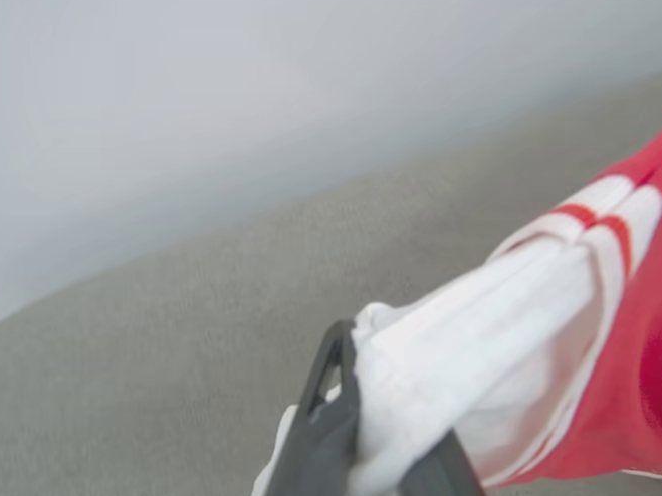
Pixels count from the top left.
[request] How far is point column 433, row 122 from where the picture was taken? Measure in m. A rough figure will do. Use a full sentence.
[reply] From where the picture was taken, point column 433, row 122 is about 0.53 m away.
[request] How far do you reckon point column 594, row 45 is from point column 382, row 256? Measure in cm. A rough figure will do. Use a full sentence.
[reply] distance from point column 594, row 45 to point column 382, row 256 is roughly 32 cm
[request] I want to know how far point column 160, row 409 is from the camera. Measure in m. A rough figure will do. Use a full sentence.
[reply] Measured from the camera, point column 160, row 409 is 0.34 m away.
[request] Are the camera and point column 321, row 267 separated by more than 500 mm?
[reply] no
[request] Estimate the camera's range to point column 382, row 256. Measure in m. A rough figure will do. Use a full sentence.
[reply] From the viewpoint of this photo, point column 382, row 256 is 0.36 m away.
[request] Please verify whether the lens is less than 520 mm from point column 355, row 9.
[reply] yes
